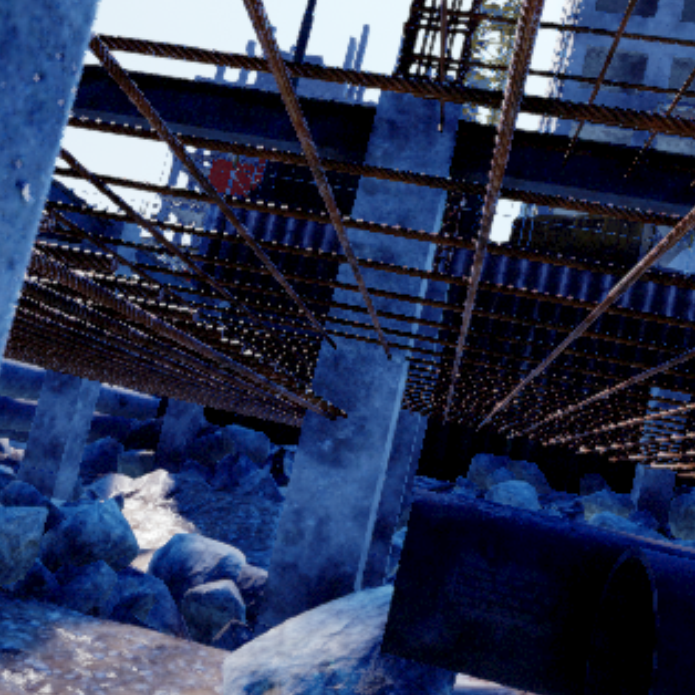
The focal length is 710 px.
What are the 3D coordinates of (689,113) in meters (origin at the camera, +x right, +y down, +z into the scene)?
(15.44, -10.45, 32.75)

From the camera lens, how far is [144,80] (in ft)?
19.2

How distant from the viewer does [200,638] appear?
6.52 metres

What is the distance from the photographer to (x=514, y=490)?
551 inches

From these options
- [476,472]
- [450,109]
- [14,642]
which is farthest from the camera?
[476,472]

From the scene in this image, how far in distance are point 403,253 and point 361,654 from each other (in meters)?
2.89

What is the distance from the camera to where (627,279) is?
217 centimetres

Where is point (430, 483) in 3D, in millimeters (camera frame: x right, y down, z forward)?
(1859, 3090, 15783)

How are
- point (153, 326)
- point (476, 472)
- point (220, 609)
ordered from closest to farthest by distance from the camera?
point (153, 326) → point (220, 609) → point (476, 472)

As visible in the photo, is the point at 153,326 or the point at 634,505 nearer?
the point at 153,326

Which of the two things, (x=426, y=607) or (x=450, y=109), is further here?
(x=450, y=109)

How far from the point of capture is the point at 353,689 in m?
2.99

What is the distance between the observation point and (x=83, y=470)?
1596 centimetres

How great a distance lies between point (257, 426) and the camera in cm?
1772

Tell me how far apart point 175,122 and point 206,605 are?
4286mm

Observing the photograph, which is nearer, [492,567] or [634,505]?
[492,567]

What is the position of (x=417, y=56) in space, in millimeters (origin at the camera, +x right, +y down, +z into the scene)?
(427, -1777, 4454)

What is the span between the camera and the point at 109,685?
4.00 meters

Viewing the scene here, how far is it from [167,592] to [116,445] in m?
10.8

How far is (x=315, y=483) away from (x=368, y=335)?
1.11m

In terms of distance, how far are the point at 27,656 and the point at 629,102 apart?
119ft

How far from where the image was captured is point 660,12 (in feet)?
115

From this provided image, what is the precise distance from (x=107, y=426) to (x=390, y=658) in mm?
15413
